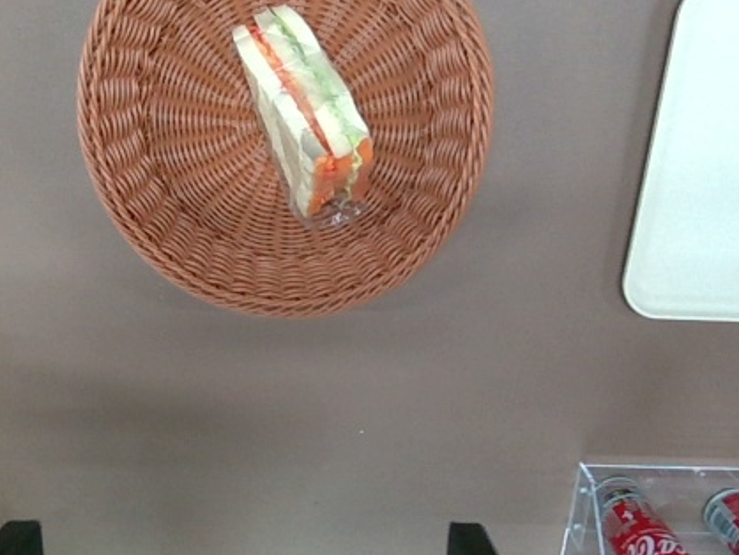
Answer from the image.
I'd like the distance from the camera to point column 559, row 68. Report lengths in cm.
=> 54.1cm
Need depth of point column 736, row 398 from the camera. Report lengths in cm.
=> 63.7cm
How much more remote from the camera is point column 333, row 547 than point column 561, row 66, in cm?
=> 12.4cm
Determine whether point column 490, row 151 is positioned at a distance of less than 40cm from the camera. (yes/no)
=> No
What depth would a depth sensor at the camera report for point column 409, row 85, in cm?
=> 52.8cm
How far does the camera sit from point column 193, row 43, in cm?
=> 50.6cm
